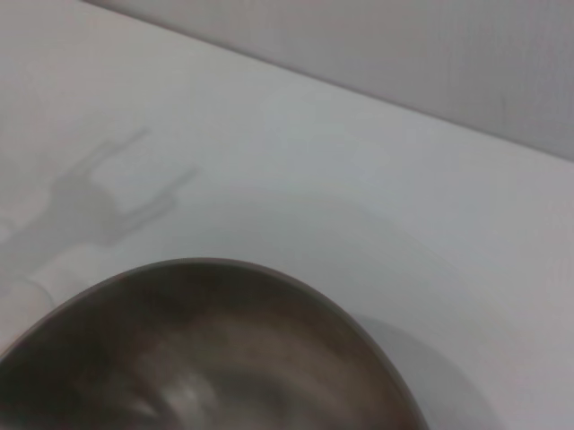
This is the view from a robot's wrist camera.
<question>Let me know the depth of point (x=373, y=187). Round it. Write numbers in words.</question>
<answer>Thirty-eight centimetres</answer>
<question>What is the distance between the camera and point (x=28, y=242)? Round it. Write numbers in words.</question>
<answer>Forty centimetres</answer>
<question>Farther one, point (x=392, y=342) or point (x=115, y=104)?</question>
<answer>Point (x=115, y=104)</answer>
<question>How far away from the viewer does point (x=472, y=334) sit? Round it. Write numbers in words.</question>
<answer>Thirty-one centimetres</answer>
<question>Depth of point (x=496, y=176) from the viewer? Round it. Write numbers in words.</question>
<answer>Thirty-seven centimetres</answer>
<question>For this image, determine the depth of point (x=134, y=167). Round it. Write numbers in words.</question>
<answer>Forty-two centimetres</answer>
